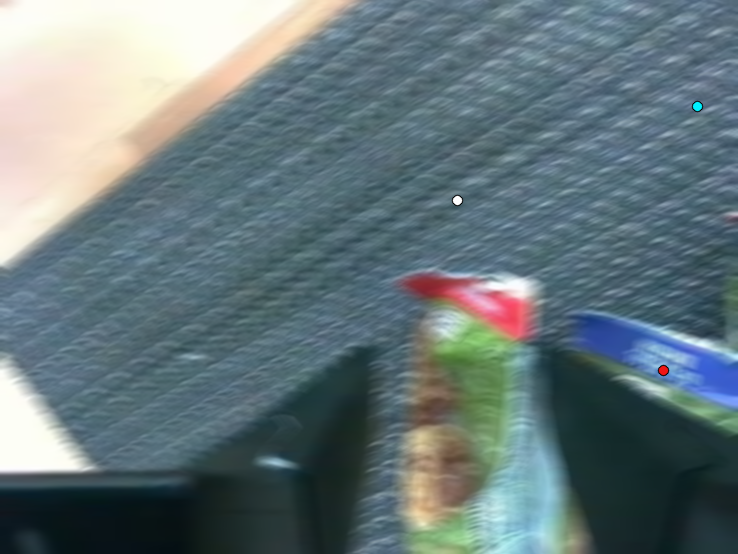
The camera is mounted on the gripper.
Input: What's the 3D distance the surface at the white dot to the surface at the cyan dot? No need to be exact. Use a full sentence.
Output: Taking depth into account, the surface at the white dot and the surface at the cyan dot are 0.06 metres apart.
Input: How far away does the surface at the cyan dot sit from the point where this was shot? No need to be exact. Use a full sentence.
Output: The camera sees the surface at the cyan dot at a depth of 0.11 metres.
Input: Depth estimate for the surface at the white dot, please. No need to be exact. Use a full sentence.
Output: The distance from the camera to the surface at the white dot is 0.12 metres.
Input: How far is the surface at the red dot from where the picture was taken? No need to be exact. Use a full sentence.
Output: The depth of the surface at the red dot is 0.11 metres.
